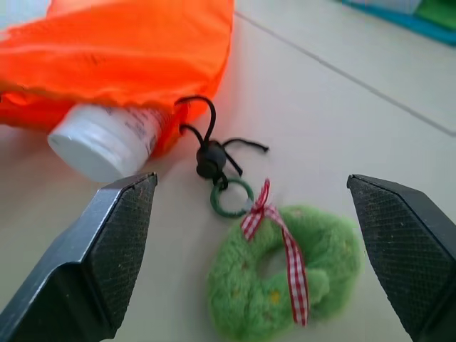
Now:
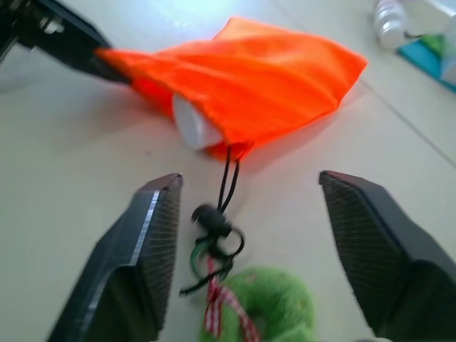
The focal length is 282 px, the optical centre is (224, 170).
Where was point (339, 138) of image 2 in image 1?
[244, 93]
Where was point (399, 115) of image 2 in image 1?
[306, 41]
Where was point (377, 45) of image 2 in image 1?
out of view
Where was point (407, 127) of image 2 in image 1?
[318, 52]
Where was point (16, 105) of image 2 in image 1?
out of view
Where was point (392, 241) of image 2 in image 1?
on the gripper
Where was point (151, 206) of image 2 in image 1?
on the gripper
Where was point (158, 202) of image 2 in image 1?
on the gripper
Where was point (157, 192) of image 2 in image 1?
on the gripper
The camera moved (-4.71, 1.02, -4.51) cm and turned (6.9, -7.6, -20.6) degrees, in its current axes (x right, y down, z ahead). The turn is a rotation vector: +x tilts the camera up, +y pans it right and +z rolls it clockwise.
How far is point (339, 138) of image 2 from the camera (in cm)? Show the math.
Same point in image 1: (244, 93)
Lens distortion: small
Without the rotation = (244, 93) rotated by (-6.9, 7.6, 20.6) degrees = (301, 145)
Disparity in x = 301 - 339 = -38 px
Pixels from centre = 301 - 224 = 77 px
Depth = (focal length * move right - pixels from centre * move ahead) / disparity = (282 * (-4.71) - 77 * (-4.51)) / (-38) = (-1328.22 - (-347.27)) / (-38) = -980.95 / (-38) = 25.8 cm
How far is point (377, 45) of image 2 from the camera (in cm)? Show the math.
Same point in image 1: out of view, so can't triangulate
Depth: about 41.0 cm
